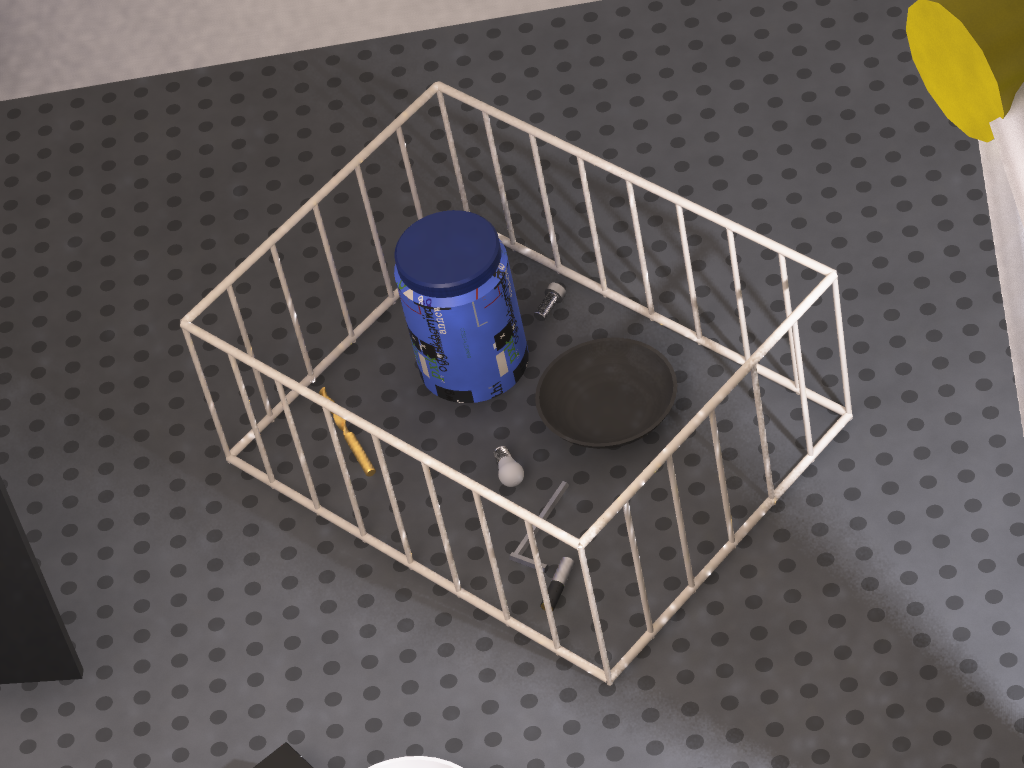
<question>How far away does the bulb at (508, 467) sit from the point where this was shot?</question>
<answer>About 2.35 meters from the camera.</answer>
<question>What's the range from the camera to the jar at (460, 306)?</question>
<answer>Maybe 2.34 meters.</answer>
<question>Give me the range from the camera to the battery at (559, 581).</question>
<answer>About 2.29 meters from the camera.</answer>
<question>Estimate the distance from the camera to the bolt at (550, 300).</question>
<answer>2.47 meters.</answer>
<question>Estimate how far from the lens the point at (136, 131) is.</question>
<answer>It's 2.68 meters away.</answer>
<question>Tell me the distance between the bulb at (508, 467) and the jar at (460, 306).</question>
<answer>They're about 0.13 meters apart.</answer>
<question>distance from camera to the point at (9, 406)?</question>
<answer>It's about 2.50 meters away.</answer>
